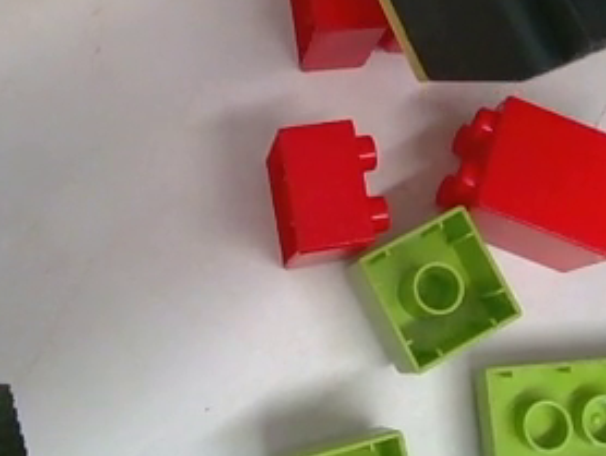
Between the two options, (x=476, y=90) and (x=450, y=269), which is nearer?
(x=450, y=269)

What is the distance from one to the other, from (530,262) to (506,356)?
27 millimetres

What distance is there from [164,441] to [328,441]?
0.137 ft

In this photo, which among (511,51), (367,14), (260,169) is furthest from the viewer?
(260,169)

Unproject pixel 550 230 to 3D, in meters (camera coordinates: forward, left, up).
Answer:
(0.216, -0.062, 0.000)

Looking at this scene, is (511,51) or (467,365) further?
(467,365)

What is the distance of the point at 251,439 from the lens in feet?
0.751

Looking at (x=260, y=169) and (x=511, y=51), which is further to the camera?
(x=260, y=169)

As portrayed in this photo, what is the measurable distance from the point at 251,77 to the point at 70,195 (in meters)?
0.060

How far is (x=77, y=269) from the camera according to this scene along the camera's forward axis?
0.755 feet

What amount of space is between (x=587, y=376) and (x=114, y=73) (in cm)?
15.4

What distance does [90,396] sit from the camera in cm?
22.6

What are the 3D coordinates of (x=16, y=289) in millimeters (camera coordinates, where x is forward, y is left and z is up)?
(227, 74, -15)

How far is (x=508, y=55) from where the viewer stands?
16.8cm

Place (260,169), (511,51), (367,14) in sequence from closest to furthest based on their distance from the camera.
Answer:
(511,51) → (367,14) → (260,169)

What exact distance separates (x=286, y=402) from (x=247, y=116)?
0.078m

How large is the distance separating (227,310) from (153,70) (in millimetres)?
70

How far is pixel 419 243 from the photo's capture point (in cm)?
23.1

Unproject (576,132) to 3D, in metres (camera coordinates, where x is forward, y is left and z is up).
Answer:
(0.221, -0.071, 0.025)

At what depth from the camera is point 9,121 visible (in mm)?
234

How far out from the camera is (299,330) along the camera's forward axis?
235 mm

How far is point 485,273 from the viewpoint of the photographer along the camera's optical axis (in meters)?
0.223

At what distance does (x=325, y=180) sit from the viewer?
21.1cm
